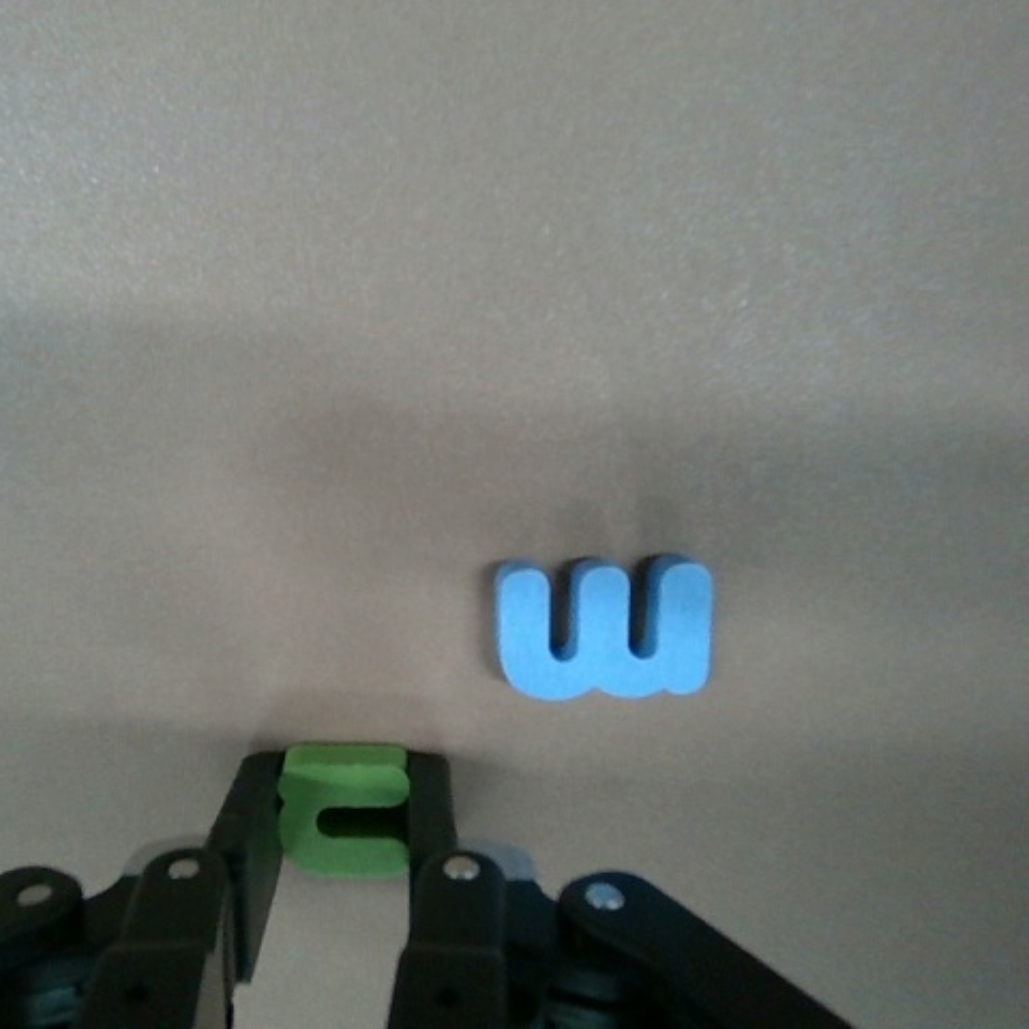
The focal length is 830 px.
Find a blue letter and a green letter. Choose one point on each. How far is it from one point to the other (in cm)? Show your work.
Blue letter: pixel (605, 627), depth ~ 14.3 cm
Green letter: pixel (344, 804), depth ~ 15.0 cm
Offset in the image plane ~ 5.6 cm
Depth offset = 15.0 - 14.3 = 0.7 cm
Distance = sqrt(offset in the image plane**2 + depth offset**2) = sqrt(5.6**2 + 0.7**2) = 5.6 cm
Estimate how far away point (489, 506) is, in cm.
14.5
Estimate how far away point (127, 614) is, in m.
0.150
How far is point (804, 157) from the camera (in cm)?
13.2
